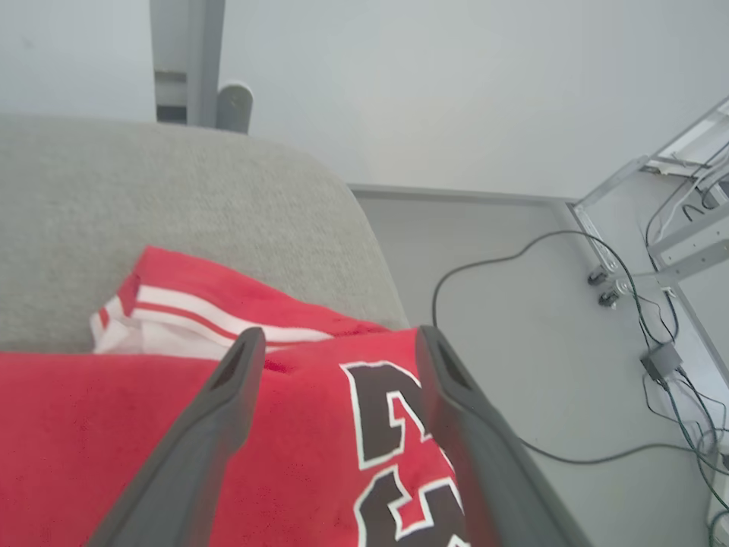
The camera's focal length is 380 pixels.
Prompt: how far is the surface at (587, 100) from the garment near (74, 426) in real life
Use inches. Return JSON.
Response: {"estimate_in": 38.9}

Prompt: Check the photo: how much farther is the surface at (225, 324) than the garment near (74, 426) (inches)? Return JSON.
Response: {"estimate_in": 2.3}

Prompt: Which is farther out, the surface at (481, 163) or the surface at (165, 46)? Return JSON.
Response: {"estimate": "surface at (481, 163)"}

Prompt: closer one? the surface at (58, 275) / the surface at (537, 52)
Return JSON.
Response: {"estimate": "surface at (58, 275)"}

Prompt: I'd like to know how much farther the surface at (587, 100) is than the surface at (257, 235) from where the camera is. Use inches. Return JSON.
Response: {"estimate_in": 21.3}

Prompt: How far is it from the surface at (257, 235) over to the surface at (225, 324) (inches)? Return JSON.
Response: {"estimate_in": 3.9}

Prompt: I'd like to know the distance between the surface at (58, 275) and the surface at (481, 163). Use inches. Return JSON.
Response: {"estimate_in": 33.3}

